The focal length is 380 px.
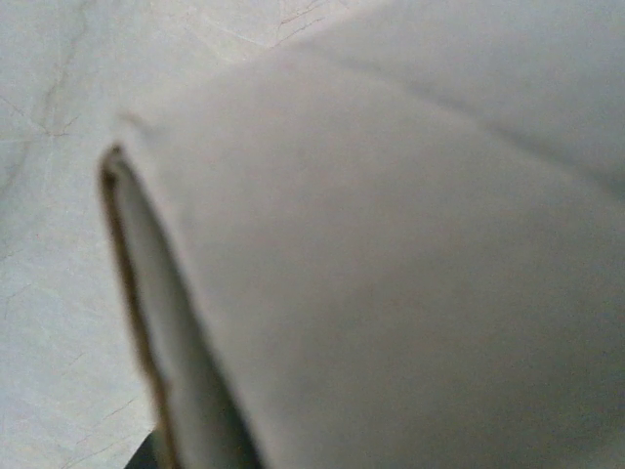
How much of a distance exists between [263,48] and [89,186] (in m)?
0.104

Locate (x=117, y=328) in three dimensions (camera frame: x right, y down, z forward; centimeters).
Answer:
(-9.4, 4.6, 18.9)

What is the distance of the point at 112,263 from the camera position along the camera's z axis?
18.3 centimetres

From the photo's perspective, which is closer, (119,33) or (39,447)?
(119,33)

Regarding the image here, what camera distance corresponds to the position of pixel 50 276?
7.01 inches

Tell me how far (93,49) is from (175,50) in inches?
1.37

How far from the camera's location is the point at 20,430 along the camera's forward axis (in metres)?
0.186

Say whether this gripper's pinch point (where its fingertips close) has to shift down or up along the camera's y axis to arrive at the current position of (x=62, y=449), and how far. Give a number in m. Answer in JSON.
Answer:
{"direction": "down", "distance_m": 0.073}

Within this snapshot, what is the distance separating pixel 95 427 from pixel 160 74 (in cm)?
17.8

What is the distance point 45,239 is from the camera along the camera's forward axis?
175 mm

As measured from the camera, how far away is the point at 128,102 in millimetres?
174

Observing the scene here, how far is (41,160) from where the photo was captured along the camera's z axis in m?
0.170

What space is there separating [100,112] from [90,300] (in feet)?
0.290

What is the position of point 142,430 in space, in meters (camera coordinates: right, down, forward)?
(-0.087, 0.102, 0.200)

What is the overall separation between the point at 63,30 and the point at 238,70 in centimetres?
7.6

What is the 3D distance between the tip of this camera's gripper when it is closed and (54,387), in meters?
0.161

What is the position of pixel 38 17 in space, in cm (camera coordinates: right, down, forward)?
(-11.4, -9.3, 16.1)

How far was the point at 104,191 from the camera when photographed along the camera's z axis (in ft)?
0.593

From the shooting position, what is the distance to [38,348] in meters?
0.182

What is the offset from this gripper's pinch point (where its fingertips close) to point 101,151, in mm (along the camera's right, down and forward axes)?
(-95, -74, 82)

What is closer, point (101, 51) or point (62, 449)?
point (101, 51)

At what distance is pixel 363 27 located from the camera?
0.201m

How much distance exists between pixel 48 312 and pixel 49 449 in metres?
0.072
